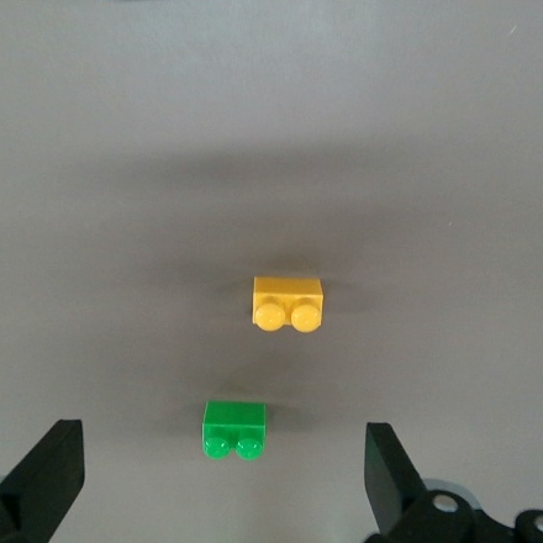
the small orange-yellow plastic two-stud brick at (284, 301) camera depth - 0.42 metres
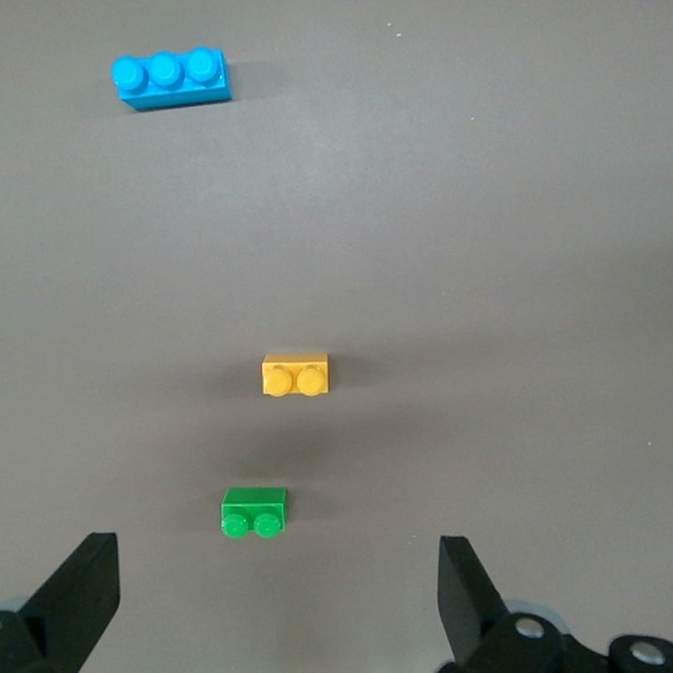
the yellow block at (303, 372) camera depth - 0.51 metres
